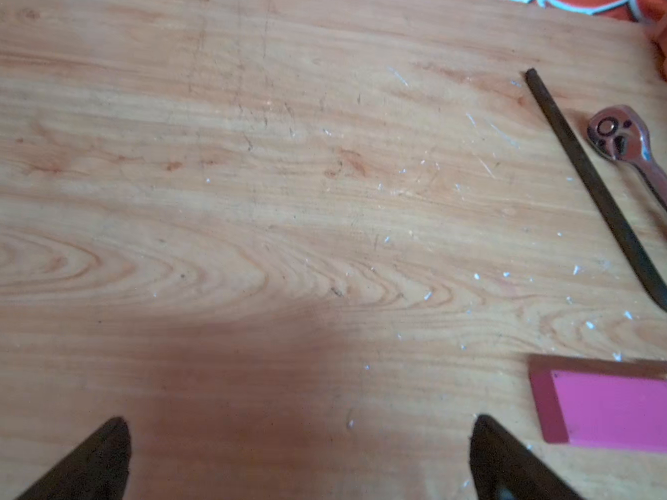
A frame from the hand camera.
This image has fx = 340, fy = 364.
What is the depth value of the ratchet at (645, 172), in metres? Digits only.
0.249

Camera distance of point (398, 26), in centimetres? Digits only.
30.5

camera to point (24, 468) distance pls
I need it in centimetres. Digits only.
11.9

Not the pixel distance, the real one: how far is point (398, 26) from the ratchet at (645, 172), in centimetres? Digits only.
21.3

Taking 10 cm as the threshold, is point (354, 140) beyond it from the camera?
yes

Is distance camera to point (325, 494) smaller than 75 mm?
no

